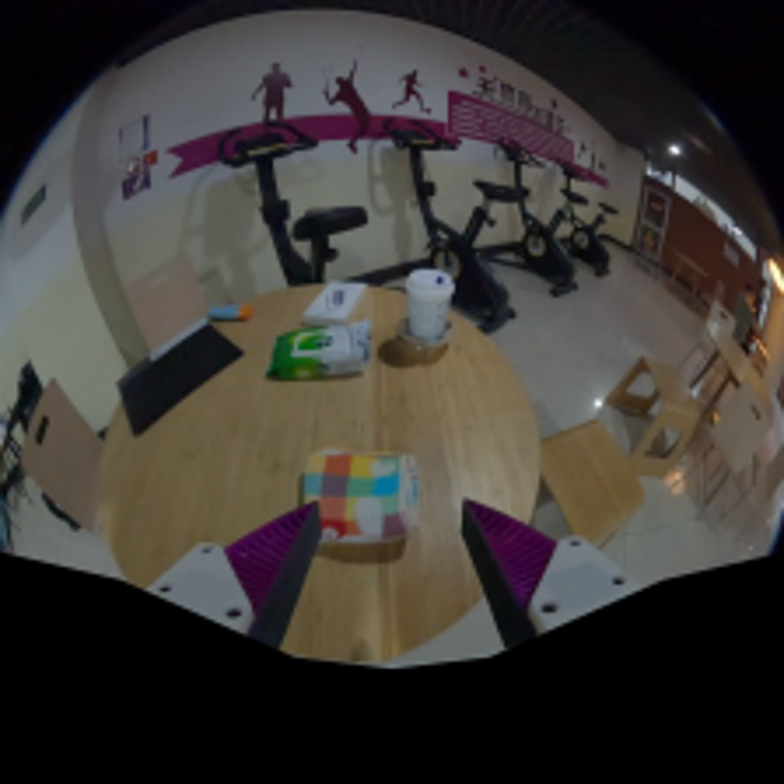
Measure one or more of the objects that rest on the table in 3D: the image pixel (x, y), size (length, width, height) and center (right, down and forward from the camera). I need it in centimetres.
colorful checkered tissue pack: [362, 495]; [14.1, 12.3, 6.9]; [-3.9, 13.5, 36.9] cm

